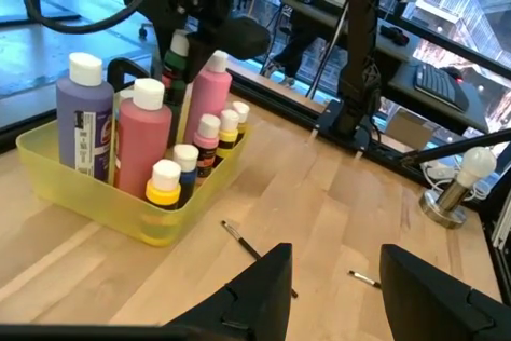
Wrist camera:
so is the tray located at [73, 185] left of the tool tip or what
Yes.

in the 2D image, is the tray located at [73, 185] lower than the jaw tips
No.

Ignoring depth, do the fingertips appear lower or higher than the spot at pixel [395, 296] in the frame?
Higher.

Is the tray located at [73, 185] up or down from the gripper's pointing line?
Down.

